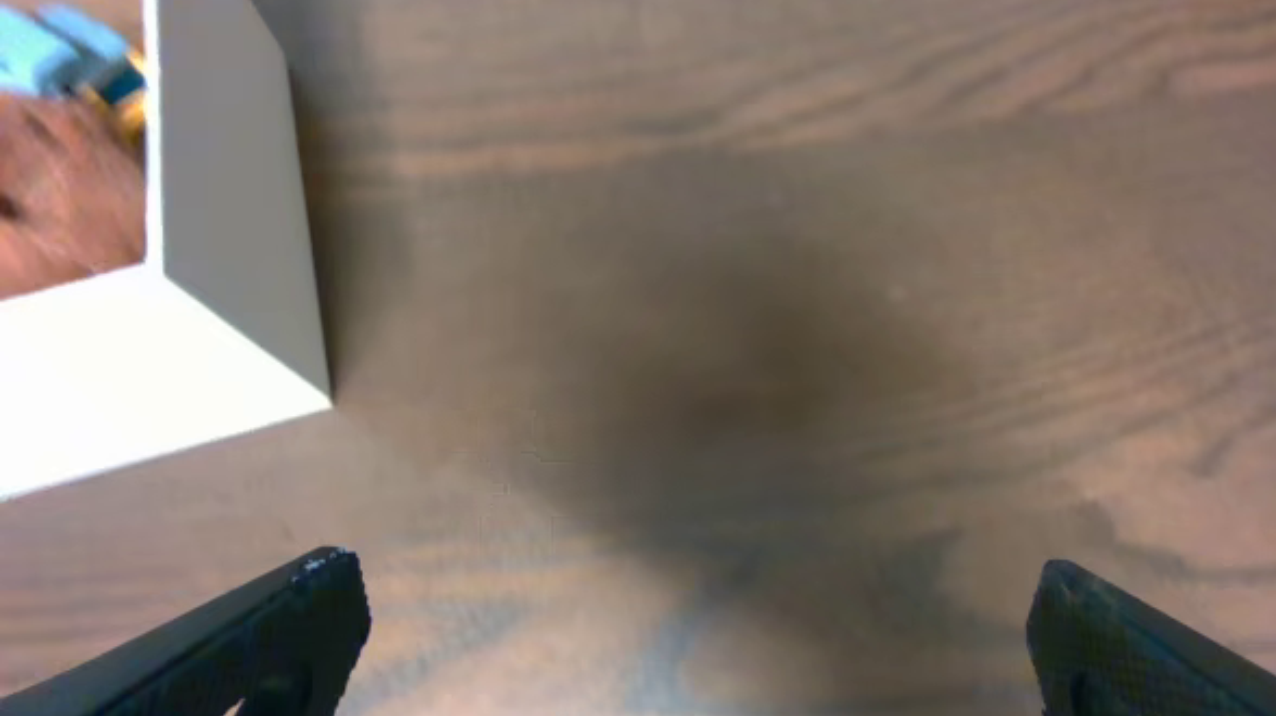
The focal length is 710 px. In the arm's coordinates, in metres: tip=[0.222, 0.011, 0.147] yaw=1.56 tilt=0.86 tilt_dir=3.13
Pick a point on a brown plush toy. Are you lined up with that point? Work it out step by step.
Brown plush toy: pixel (70, 168)
Going straight down, the gripper lands at: (686, 650)
Offset right in the image ~ -0.178 m
Offset up in the image ~ 0.121 m
Image right, in the arm's axes = (cos(yaw), sin(yaw)) = (cos(1.56), sin(1.56)) = (0.011, 1.000)
Image up, in the arm's axes = (-sin(yaw), cos(yaw)) = (-1.000, 0.011)
Move = offset right * image right + offset up * image up = -0.178 * (0.011, 1.000) + 0.121 * (-1.000, 0.011) = (-0.123, -0.177) m
New position = tip + move = (0.222, 0.011) + (-0.123, -0.177) = (0.099, -0.166) m
Length of the move = sqrt((-0.123)**2 + (-0.177)**2) = 0.216 m
Lined up (within 0.02 m)? 0.216 >= 0.02, so no
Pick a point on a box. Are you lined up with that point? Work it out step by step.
Box: pixel (161, 354)
Going straight down, the gripper lands at: (686, 650)
Offset right in the image ~ -0.156 m
Offset up in the image ~ 0.075 m
Image right, in the arm's axes = (cos(yaw), sin(yaw)) = (cos(1.56), sin(1.56)) = (0.011, 1.000)
Image up, in the arm's axes = (-sin(yaw), cos(yaw)) = (-1.000, 0.011)
Move = offset right * image right + offset up * image up = -0.156 * (0.011, 1.000) + 0.075 * (-1.000, 0.011) = (-0.077, -0.155) m
New position = tip + move = (0.222, 0.011) + (-0.077, -0.155) = (0.145, -0.144) m
Length of the move = sqrt((-0.077)**2 + (-0.155)**2) = 0.173 m
Lined up (within 0.02 m)? 0.173 >= 0.02, so no
